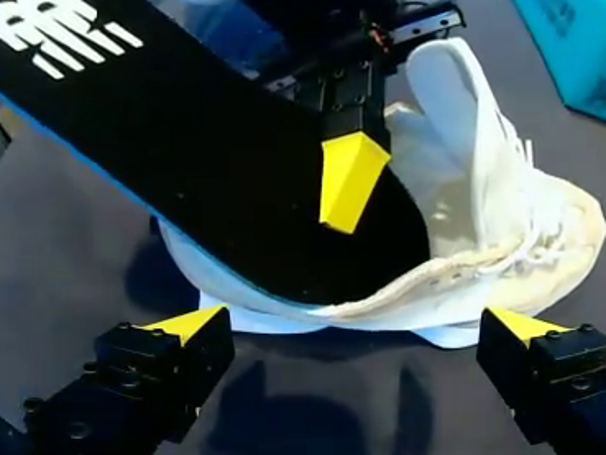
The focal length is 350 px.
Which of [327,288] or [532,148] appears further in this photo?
[532,148]

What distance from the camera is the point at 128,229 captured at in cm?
24.6

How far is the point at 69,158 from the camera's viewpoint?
0.918 feet

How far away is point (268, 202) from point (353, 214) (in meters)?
0.04

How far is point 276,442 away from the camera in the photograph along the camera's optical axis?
18.0 cm

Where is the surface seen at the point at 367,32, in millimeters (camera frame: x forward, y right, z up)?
(146, 29, 94)

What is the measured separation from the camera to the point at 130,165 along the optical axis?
8.9cm

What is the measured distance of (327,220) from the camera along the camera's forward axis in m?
0.14

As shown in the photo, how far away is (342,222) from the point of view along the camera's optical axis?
5.54 inches

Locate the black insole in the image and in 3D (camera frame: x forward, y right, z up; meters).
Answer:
[171, 127], at (0.098, -0.041, 0.029)

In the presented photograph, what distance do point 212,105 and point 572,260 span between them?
21.0 cm

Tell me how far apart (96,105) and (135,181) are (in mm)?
25

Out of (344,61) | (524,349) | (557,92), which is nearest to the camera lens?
(524,349)

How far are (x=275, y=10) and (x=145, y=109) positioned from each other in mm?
103

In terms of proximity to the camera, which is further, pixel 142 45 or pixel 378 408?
pixel 378 408

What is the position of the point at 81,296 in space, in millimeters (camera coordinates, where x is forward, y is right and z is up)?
(222, -170, -57)

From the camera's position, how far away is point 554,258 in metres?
0.16

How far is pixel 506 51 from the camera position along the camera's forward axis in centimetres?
34.4
